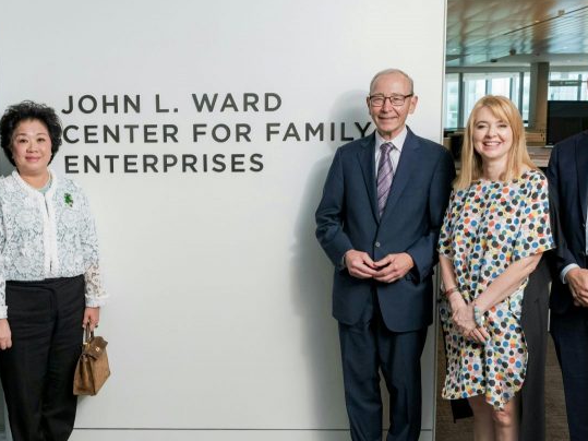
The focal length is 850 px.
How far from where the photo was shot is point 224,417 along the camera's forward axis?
3920mm

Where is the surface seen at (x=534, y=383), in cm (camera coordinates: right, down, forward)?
(85, 58, 311)

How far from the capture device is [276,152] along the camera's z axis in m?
3.81

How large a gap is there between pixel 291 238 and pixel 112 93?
1.03 meters

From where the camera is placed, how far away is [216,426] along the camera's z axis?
392 cm

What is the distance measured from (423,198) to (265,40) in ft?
3.32

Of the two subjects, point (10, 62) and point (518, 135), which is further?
point (10, 62)

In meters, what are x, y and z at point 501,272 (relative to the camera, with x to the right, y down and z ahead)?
(0.72, 0.19, 3.08)

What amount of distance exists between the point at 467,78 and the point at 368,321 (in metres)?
25.3

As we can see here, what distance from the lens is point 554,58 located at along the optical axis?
24.2m

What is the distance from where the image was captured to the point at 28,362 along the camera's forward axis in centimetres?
338

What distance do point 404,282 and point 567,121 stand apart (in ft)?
16.9

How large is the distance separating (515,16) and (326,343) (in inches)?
472

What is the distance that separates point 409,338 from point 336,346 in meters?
0.55

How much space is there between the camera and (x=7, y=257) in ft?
10.8

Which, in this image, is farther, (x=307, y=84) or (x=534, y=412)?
(x=307, y=84)

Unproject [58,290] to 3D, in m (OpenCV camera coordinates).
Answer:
(-0.96, 0.29, 3.38)

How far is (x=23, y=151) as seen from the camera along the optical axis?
10.8 feet

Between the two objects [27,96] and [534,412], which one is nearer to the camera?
[534,412]

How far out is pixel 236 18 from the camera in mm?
3742

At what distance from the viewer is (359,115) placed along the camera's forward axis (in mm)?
3794
